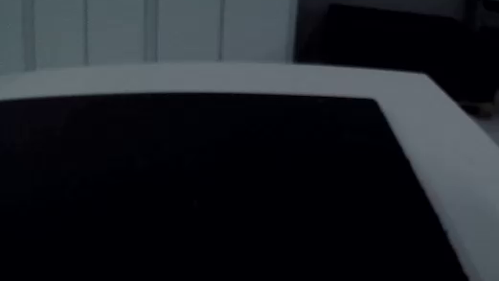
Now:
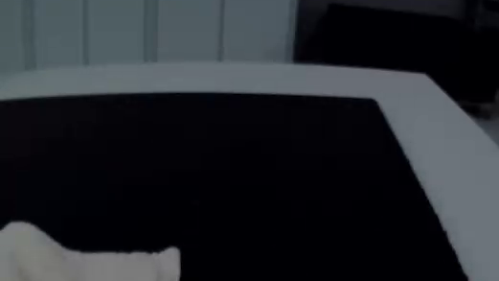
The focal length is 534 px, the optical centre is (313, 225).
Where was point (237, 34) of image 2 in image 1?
[236, 34]
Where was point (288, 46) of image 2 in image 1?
[289, 46]
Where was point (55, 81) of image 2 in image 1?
[54, 81]
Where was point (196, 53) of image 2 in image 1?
[196, 53]
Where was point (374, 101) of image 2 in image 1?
[375, 100]
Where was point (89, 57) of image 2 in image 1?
[89, 57]
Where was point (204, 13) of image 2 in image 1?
[204, 13]
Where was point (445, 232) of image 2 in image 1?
[446, 232]
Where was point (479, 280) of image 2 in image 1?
[479, 280]
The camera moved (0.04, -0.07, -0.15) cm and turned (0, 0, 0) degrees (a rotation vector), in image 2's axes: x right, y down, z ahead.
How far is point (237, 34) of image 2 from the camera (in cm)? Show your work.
Same point in image 1: (236, 34)
Lens distortion: too large to triangulate
Estimated depth ≈ 316.6 cm
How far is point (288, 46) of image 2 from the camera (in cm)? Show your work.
Same point in image 1: (289, 46)
Lens distortion: too large to triangulate
Estimated depth ≈ 325.1 cm
